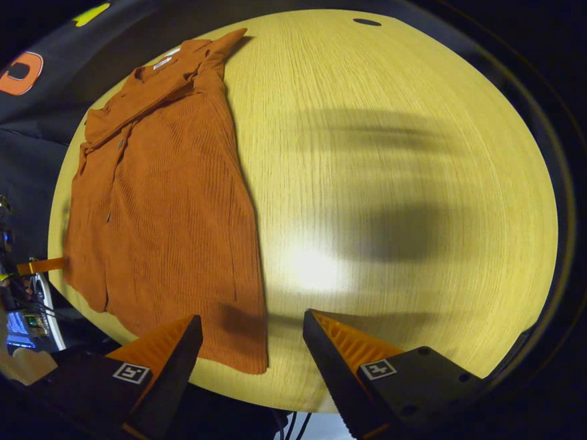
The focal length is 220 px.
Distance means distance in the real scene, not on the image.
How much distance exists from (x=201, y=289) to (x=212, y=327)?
1.56 inches

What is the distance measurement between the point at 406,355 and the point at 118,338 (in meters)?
0.338

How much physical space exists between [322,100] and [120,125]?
31.0 centimetres

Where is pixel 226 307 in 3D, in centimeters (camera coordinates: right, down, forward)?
(-5.0, 7.9, 15.0)

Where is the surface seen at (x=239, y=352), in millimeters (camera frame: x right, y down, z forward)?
(-39, 125, 142)

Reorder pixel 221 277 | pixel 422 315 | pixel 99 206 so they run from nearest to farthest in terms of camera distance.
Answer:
pixel 422 315 < pixel 221 277 < pixel 99 206

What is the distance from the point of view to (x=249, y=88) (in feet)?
0.647

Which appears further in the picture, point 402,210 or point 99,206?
point 99,206

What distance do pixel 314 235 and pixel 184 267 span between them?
114mm

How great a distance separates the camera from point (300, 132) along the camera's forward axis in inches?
6.74

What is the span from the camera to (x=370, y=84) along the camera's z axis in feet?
0.532

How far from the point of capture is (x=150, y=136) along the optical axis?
21.0cm

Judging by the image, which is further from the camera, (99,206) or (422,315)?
(99,206)

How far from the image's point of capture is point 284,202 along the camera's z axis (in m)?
0.163

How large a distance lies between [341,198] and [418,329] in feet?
0.417

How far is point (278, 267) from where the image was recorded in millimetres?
155

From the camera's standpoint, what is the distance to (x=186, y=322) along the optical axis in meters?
0.111

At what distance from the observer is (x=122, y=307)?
16.8cm

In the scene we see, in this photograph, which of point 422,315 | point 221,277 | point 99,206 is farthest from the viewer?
point 99,206

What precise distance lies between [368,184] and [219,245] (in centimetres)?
12.7

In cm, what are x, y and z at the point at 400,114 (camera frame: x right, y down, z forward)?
(9.9, -10.4, 15.1)

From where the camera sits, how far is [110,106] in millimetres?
296
